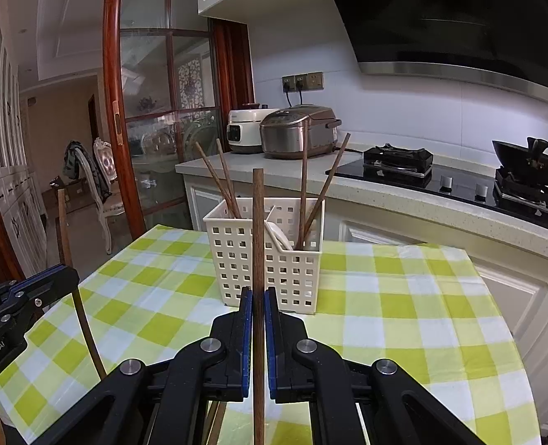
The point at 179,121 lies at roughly 1273 mm from the camera.
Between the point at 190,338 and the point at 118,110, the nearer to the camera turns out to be the point at 190,338.
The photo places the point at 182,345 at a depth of 296 mm.
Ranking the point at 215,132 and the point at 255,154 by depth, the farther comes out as the point at 215,132.
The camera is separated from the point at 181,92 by 1229 mm.
